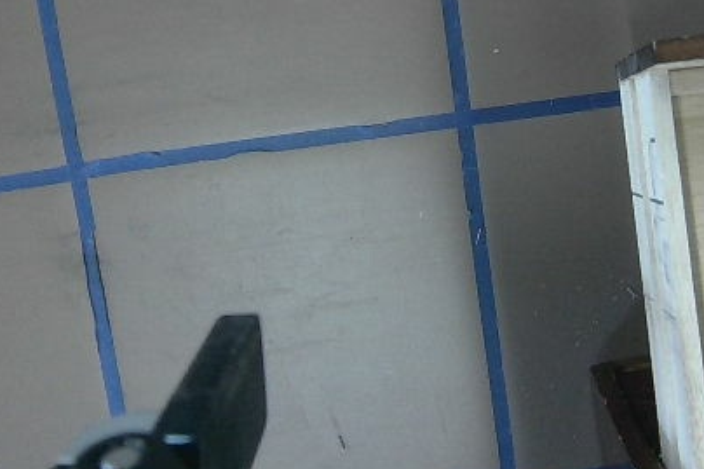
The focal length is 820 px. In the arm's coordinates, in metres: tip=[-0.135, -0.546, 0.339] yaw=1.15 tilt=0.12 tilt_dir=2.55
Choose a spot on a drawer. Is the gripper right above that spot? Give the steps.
Drawer: pixel (650, 229)
Where the gripper would land: (468, 140)
Gap right in the picture ≈ 0.079 m
Gap up in the picture ≈ -0.026 m
Picture right, in the arm's axes = (cos(yaw), sin(yaw)) = (cos(1.15), sin(1.15)) = (0.408, 0.913)
Picture up, in the arm's axes = (-sin(yaw), cos(yaw)) = (-0.913, 0.408)
Move = gap right * picture right + gap up * picture up = 0.079 * (0.408, 0.913) + (-0.026) * (-0.913, 0.408) = (0.056, 0.062) m
Target = tip + move = (-0.135, -0.546) + (0.056, 0.062) = (-0.079, -0.484) m
Distance to move = sqrt(0.056^2 + 0.062^2) = 0.084 m
Lined up (within 0.02 m)? 0.084 >= 0.02, so no
